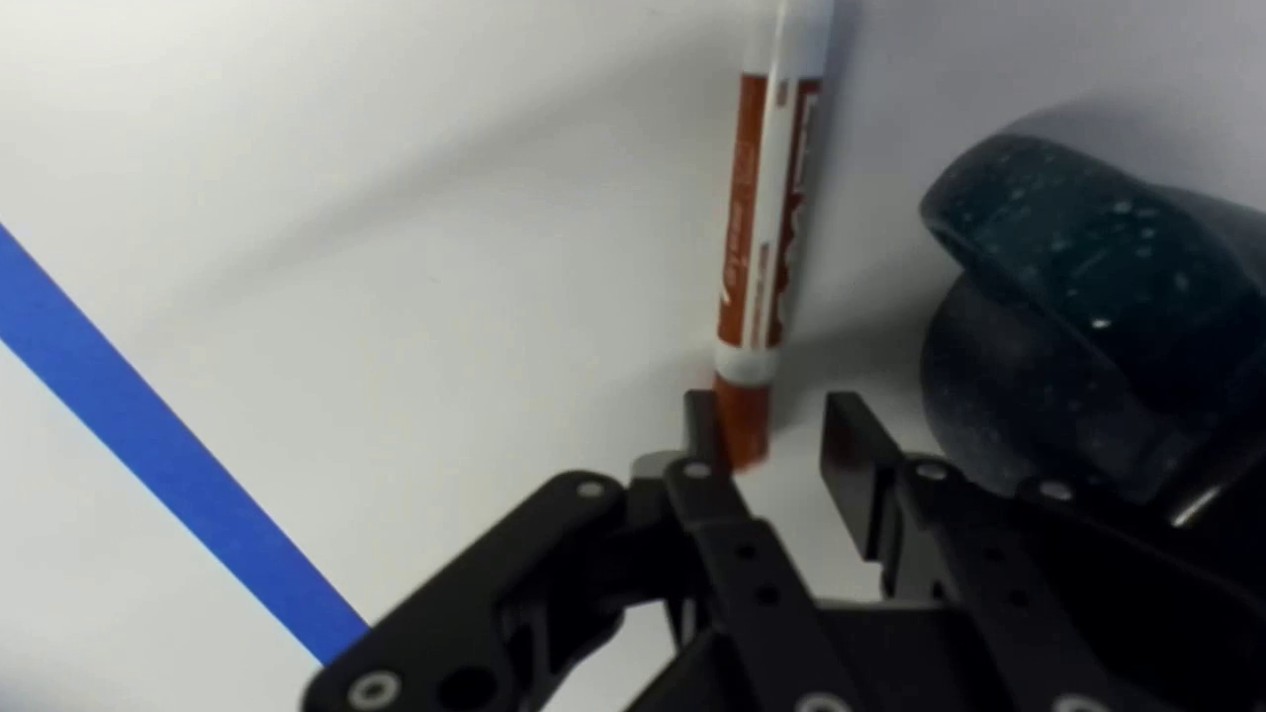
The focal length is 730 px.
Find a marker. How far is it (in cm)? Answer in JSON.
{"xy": [784, 57], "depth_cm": 15.7}
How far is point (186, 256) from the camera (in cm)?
18.3
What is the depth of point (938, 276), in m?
0.197
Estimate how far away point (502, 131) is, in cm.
17.4
